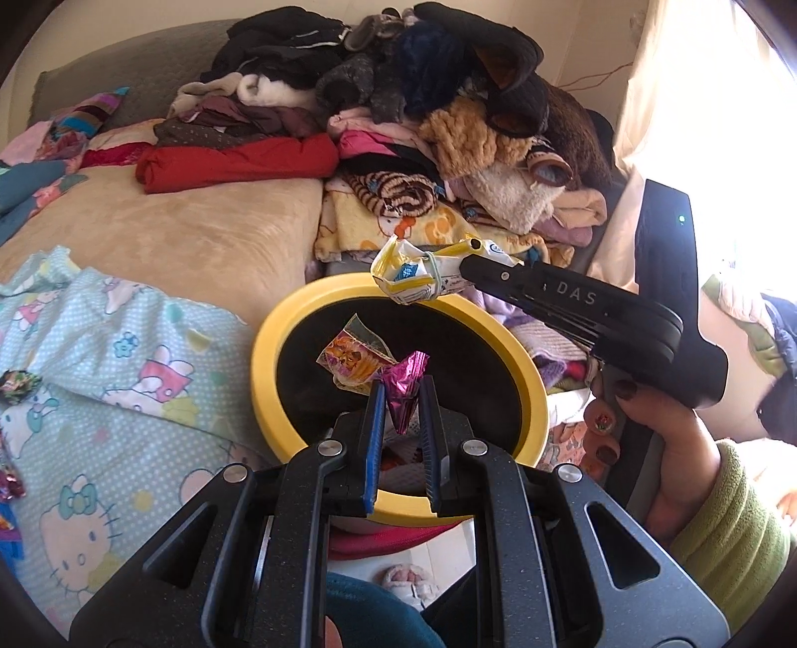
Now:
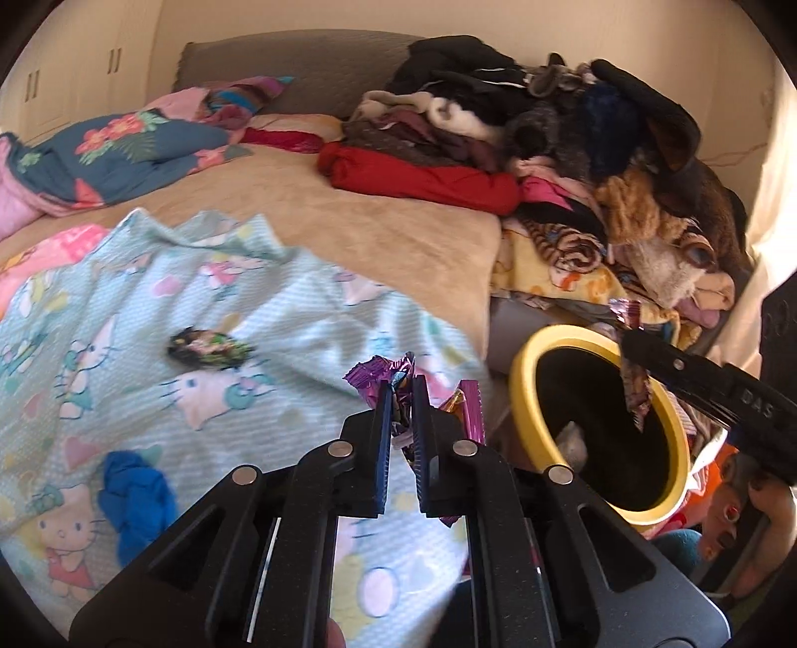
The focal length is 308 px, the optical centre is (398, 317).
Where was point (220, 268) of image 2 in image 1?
[30, 309]
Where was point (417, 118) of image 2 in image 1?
[225, 101]
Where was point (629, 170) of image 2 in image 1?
[456, 101]
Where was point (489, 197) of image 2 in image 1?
[299, 162]
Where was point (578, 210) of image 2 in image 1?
[402, 153]
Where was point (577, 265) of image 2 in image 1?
[408, 210]
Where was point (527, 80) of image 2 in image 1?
[342, 36]
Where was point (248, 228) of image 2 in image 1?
[47, 262]
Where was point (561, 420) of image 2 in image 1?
hidden
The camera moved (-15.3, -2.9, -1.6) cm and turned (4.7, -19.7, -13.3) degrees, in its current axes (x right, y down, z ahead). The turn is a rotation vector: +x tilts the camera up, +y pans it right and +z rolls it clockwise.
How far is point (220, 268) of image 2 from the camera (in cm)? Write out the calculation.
Match in image 1: (30, 309)
Lens distortion: too large to triangulate
Depth by eye ~ 32.1 cm
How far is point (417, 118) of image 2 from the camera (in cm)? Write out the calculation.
Match in image 1: (225, 101)
Lens distortion: too large to triangulate
Depth by eye ~ 73.5 cm
